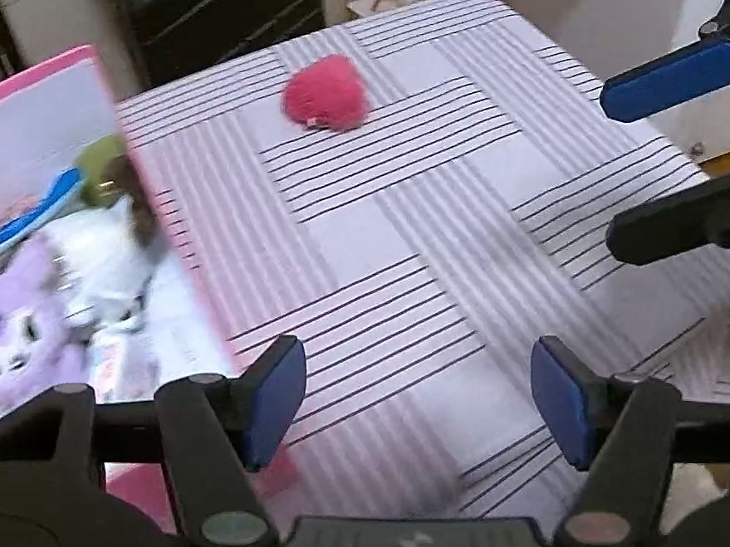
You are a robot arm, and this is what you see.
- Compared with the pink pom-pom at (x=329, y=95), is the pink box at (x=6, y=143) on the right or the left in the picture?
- left
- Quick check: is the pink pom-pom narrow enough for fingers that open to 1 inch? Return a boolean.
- false
